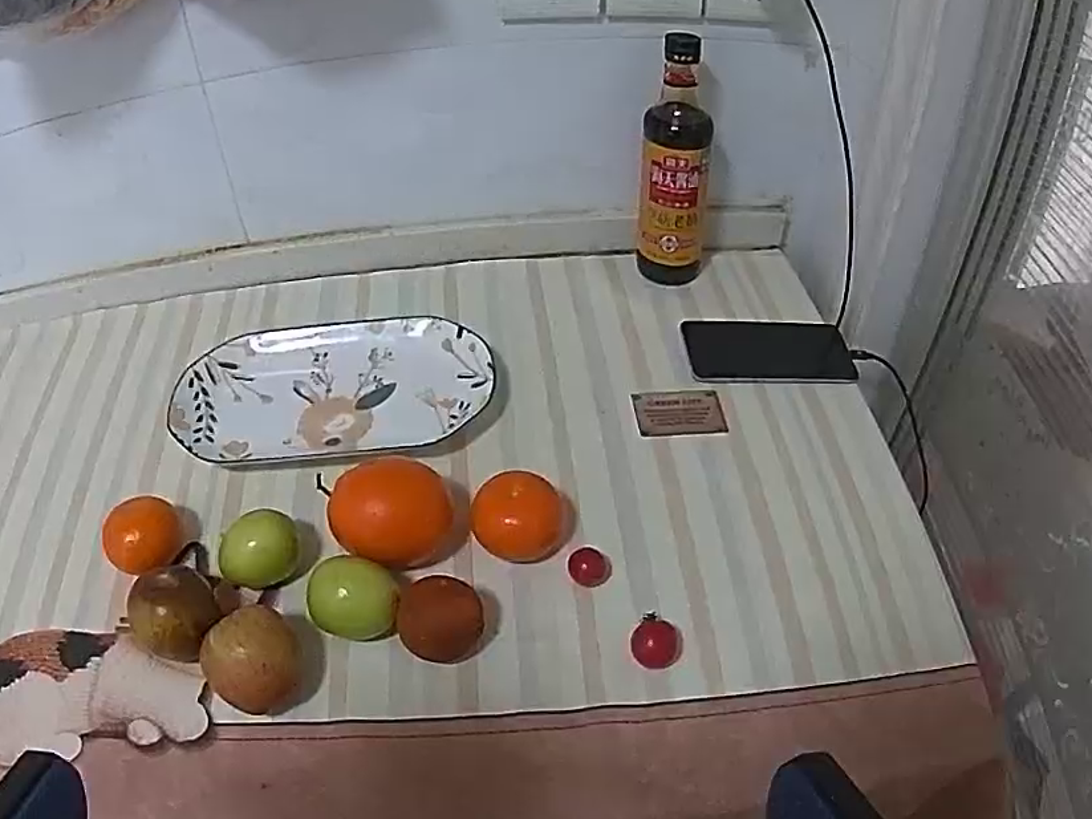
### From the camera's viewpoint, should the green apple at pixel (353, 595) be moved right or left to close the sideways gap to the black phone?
right

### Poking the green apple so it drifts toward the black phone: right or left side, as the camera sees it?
left

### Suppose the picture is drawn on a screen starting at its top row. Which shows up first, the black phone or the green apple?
the black phone

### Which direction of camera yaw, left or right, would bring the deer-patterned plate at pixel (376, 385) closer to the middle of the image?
left

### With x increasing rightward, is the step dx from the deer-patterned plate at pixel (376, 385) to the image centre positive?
yes

